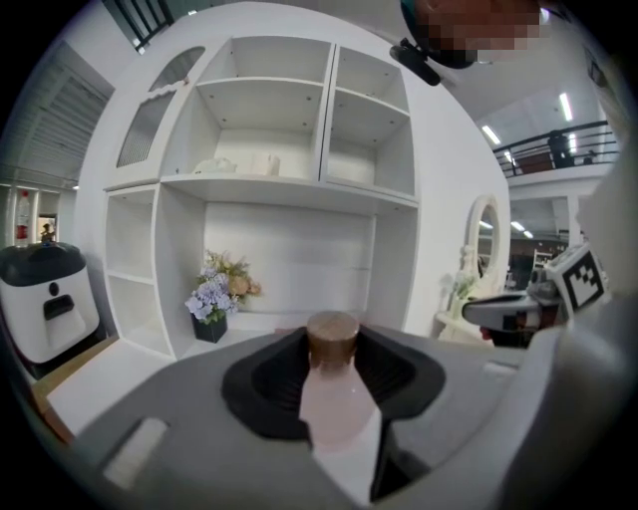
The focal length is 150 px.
- Report the depth value at the point at (277, 312). Tell me briefly.
- The point at (277, 312) sits about 0.558 m away.
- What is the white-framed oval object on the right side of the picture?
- A mirror
- If I'm looking through this camera, how far away is the dark flower pot at (210, 328)? Tell me briefly.
- Close to 0.398 m.
- Determine whether the brown cap at (332, 336) is positioned farther from the camera than the point at (219, 161). (yes/no)
- No.
- Which one is more distant from the lens: the point at (196, 226) or the point at (219, 303)? Tell me briefly.
- The more distant is the point at (196, 226).
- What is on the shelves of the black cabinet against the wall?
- The cabinet is white, not black; it holds a few small white items.
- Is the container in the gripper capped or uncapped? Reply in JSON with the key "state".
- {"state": "capped"}
